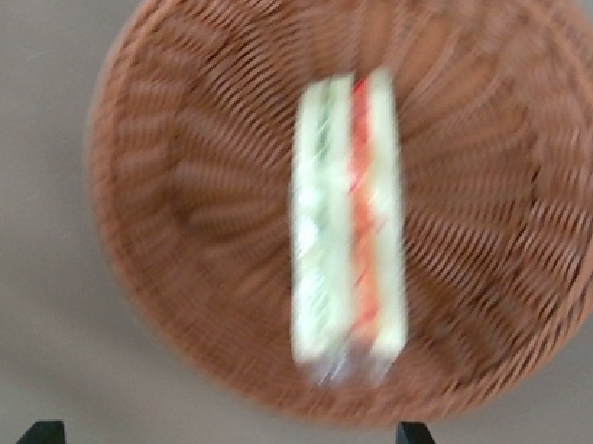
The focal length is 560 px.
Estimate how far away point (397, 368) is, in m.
0.36
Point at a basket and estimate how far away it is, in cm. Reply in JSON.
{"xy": [174, 142], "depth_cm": 35.5}
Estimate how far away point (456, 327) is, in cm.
35.5
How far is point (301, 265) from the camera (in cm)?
27.6
